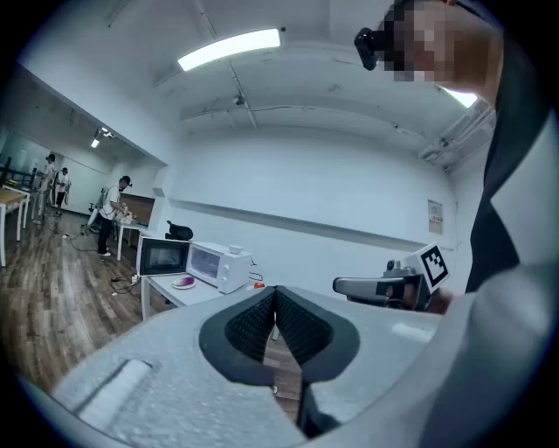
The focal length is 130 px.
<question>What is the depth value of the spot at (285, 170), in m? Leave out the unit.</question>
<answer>1.9</answer>
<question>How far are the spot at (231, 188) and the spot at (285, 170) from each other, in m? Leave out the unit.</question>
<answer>0.9</answer>
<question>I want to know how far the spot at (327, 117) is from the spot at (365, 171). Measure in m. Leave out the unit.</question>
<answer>1.0</answer>
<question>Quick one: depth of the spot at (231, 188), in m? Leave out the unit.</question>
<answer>2.0</answer>
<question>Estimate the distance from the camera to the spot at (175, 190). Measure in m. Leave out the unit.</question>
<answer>2.3</answer>
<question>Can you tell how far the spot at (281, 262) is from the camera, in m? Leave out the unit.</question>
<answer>1.8</answer>
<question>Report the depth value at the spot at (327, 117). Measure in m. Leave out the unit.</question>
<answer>1.7</answer>
